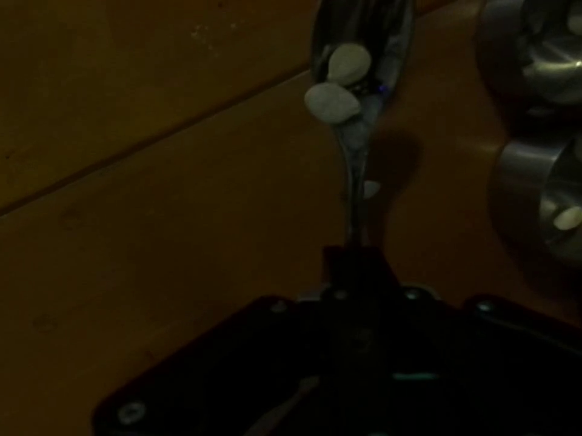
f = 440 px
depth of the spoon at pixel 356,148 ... 15.0 cm
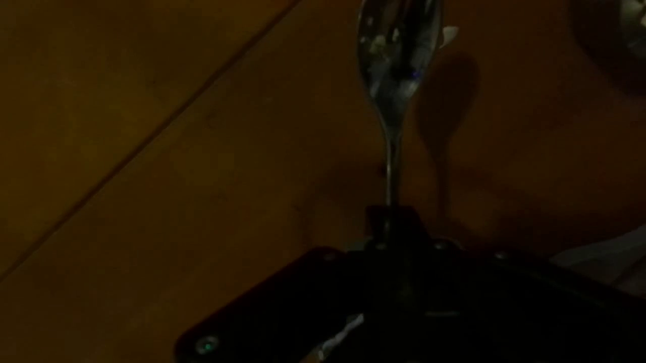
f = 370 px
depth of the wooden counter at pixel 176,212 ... 21.9 cm
